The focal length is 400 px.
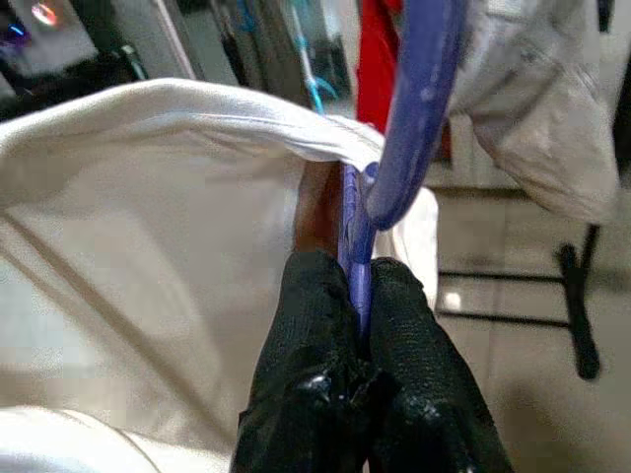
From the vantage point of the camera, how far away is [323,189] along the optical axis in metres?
0.117

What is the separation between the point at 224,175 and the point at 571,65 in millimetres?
541

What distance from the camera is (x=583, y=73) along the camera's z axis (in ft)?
1.608

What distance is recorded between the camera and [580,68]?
1.604ft

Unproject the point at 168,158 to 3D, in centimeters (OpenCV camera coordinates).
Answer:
(-4.6, -2.4, 12.6)

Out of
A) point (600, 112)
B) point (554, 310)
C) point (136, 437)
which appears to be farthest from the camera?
point (554, 310)

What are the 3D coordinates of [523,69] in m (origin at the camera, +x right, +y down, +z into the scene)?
(0.288, -0.228, 0.546)

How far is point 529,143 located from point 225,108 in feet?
1.978

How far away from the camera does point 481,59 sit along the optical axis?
1.738 ft

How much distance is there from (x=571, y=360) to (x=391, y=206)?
939 mm

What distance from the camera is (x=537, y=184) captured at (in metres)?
0.619

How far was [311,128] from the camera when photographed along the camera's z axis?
0.105 metres

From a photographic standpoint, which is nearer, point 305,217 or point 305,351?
point 305,351

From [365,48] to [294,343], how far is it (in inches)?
28.16

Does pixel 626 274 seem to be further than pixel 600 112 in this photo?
Yes

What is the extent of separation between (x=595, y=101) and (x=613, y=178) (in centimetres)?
12.1

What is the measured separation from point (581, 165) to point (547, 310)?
1.485 ft

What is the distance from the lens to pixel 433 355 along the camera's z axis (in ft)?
0.199

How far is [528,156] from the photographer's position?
1.969ft

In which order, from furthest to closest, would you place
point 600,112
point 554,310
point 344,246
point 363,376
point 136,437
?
point 554,310
point 600,112
point 136,437
point 344,246
point 363,376

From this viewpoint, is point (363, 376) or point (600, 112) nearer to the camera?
point (363, 376)

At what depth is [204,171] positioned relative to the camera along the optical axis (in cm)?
13.2

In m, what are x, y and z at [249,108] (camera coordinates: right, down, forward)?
(-0.017, -0.033, 0.105)
